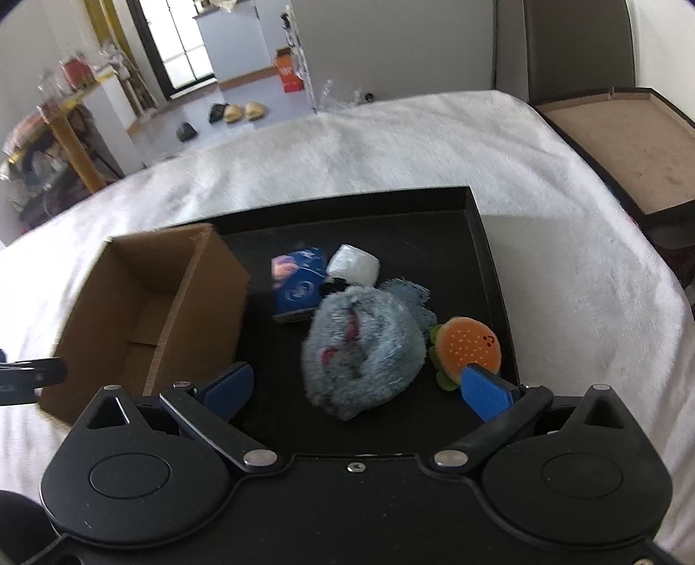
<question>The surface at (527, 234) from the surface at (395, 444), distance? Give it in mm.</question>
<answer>My estimate is 226 mm.</answer>
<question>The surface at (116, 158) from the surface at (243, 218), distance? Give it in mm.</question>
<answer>My estimate is 1466 mm.</answer>
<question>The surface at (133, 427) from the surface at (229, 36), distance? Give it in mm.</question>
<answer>My estimate is 2489 mm.</answer>
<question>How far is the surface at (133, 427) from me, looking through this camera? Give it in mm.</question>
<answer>57 mm or so.</answer>
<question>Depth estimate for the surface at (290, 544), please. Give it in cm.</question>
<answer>I'd estimate 3.6 cm.</answer>
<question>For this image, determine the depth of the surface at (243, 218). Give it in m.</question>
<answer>0.324 m or so.</answer>
